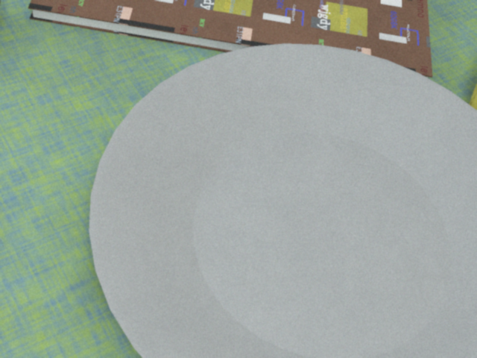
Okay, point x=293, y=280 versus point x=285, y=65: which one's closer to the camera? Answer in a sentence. The nearer one is point x=293, y=280.
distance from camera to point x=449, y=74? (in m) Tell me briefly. Roughly 0.457 m.
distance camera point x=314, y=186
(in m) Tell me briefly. About 0.387 m from the camera.
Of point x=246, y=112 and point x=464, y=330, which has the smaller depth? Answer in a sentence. Pretty sure it's point x=464, y=330.
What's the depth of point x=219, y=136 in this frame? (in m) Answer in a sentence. The depth is 0.394 m.
